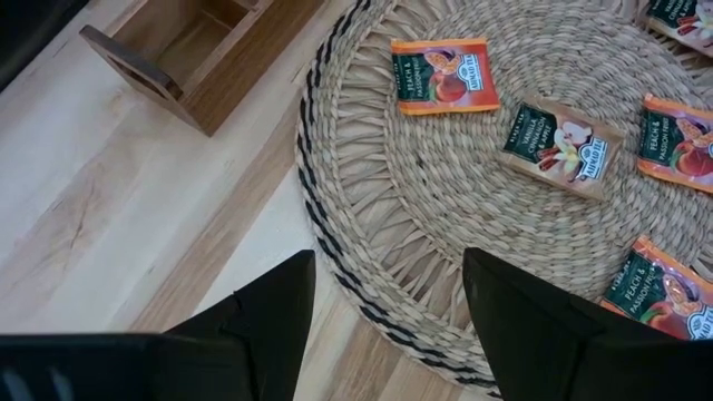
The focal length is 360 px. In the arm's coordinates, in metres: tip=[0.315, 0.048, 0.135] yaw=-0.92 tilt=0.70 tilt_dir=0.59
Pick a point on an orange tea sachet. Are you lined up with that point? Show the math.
Orange tea sachet: pixel (441, 67)
Where the gripper would land, going straight down: (364, 303)
Gap right in the image ≈ 0.058 m
Gap up in the image ≈ 0.170 m
Image right, in the arm's axes = (cos(yaw), sin(yaw)) = (cos(-0.92), sin(-0.92)) = (0.606, -0.796)
Image up, in the arm's axes = (-sin(yaw), cos(yaw)) = (0.796, 0.606)
Move = gap right × image right + gap up × image up = 0.058 × (0.606, -0.796) + 0.170 × (0.796, 0.606) = (0.170, 0.057) m
Target = tip + move = (0.315, 0.048) + (0.170, 0.057) = (0.485, 0.105) m
Distance to move = √(0.170² + 0.057²) = 0.179 m
Lined up (within 0.02 m)? 0.179 ≥ 0.02, so no
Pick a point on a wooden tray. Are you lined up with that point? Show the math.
Wooden tray: pixel (192, 49)
Where the gripper would land, going straight down: (364, 303)
Gap right in the image ≈ -0.134 m
Gap up in the image ≈ 0.186 m
Image right, in the arm's axes = (cos(yaw), sin(yaw)) = (cos(-0.92), sin(-0.92)) = (0.606, -0.796)
Image up, in the arm's axes = (-sin(yaw), cos(yaw)) = (0.796, 0.606)
Move = gap right × image right + gap up × image up = -0.134 × (0.606, -0.796) + 0.186 × (0.796, 0.606) = (0.067, 0.219) m
Target = tip + move = (0.315, 0.048) + (0.067, 0.219) = (0.382, 0.267) m
Distance to move = √(0.067² + 0.219²) = 0.229 m
Lined up (within 0.02 m)? 0.229 ≥ 0.02, so no
